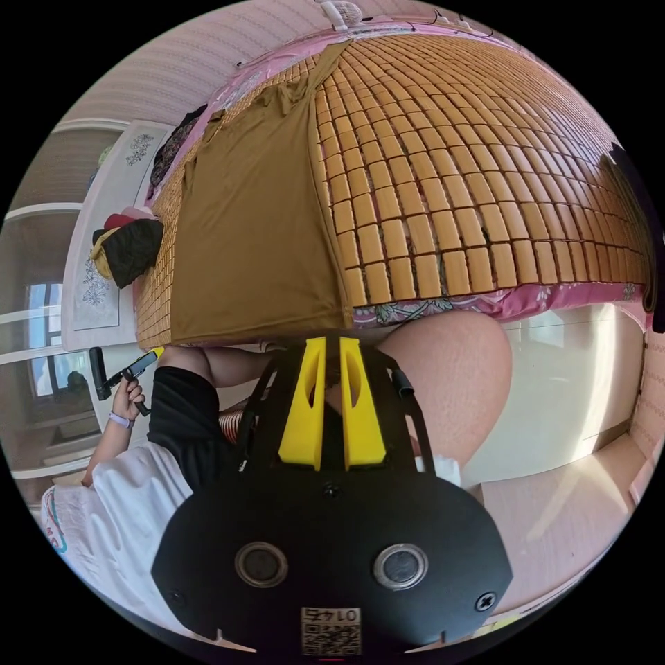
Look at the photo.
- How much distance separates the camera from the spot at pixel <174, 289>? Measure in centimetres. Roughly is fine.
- roughly 35 centimetres
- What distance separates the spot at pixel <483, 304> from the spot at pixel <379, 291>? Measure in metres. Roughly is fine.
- roughly 0.10 metres
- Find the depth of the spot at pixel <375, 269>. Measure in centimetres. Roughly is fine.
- roughly 16 centimetres
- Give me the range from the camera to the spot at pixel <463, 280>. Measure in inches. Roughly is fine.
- roughly 5 inches
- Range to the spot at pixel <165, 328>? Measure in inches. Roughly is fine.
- roughly 16 inches
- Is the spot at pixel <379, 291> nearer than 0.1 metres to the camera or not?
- no
